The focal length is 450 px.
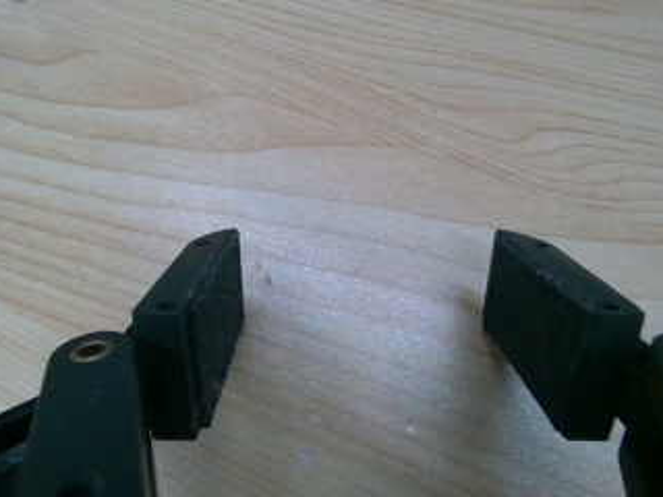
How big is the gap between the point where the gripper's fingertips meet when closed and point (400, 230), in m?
0.017

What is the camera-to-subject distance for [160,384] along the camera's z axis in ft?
0.216

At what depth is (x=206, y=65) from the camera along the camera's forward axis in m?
0.150

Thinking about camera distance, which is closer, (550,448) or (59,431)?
(59,431)

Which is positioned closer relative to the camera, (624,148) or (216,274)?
(216,274)

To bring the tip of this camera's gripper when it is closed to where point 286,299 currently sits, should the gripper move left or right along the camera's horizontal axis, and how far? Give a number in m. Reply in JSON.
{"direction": "left", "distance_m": 0.019}

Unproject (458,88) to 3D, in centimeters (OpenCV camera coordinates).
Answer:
(4.1, -5.2, 14.6)

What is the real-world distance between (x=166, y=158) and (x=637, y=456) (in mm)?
127

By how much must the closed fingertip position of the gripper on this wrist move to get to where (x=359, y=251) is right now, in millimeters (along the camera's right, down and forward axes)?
(-1, -6, 5)

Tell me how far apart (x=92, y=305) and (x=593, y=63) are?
0.172 m

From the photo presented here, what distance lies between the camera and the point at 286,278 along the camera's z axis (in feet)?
0.371

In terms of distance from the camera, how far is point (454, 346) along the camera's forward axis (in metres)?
0.105

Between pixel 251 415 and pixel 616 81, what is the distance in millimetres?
153

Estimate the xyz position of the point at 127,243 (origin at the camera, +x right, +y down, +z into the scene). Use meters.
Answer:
(-0.054, -0.001, 0.118)

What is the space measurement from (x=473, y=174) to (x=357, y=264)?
0.147 feet

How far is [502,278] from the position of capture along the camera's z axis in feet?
0.290

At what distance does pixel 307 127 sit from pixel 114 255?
0.066 meters

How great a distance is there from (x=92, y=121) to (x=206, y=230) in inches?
2.23

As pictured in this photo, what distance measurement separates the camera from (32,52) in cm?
15.3

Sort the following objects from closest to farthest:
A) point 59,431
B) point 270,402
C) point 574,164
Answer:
point 59,431, point 270,402, point 574,164

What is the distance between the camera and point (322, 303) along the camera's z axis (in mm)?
110

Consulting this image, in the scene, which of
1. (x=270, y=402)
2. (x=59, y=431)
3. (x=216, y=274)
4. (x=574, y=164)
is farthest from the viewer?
(x=574, y=164)

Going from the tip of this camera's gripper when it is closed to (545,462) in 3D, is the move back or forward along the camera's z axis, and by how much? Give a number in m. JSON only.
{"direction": "back", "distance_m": 0.019}

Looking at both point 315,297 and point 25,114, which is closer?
point 315,297

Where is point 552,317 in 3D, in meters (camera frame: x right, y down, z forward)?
(0.036, 0.011, 0.074)

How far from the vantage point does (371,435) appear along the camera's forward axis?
0.096 m

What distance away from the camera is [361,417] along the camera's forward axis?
0.319ft
